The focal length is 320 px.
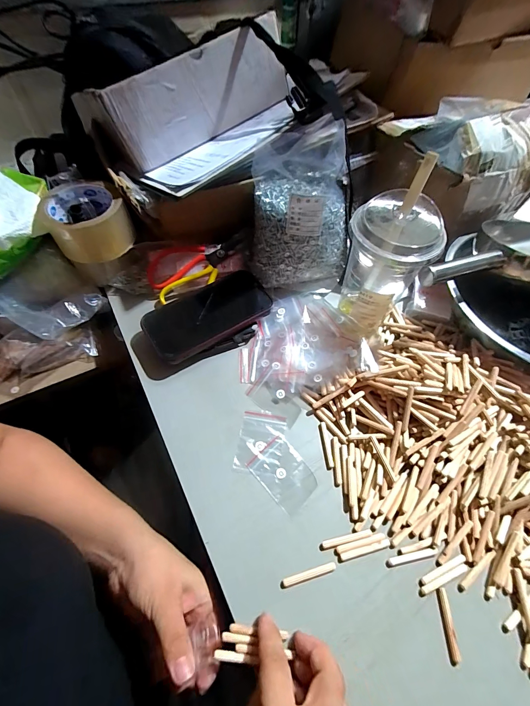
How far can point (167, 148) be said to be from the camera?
1.344 feet

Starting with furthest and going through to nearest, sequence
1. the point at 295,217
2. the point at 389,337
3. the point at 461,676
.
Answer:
1. the point at 389,337
2. the point at 295,217
3. the point at 461,676

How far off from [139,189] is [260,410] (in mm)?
313

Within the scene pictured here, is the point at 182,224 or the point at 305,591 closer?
the point at 305,591

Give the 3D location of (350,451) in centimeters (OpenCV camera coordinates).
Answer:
(9.4, 10.8, 34.7)

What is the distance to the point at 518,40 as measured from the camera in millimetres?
432

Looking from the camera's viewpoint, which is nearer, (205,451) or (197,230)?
(205,451)

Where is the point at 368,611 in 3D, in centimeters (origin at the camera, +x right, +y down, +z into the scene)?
(9.1, 22.7, 28.0)

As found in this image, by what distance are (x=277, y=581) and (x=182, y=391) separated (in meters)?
0.217

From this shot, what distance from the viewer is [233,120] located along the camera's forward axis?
0.435 m

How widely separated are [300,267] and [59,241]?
0.999ft

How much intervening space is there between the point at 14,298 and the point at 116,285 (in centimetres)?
12.2

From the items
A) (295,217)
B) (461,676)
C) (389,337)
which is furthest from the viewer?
(389,337)

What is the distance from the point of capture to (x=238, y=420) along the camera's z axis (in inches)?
14.34

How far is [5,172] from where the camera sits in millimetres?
395

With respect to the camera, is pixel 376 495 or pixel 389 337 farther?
pixel 389 337

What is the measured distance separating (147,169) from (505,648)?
62.2 centimetres

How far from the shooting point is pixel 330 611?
27.8cm

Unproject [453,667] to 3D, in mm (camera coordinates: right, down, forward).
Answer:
(155, 258, 261)

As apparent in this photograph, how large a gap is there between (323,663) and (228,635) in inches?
3.16

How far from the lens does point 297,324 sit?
1.367ft

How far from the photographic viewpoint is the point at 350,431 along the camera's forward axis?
359 mm

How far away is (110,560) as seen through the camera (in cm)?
29.8
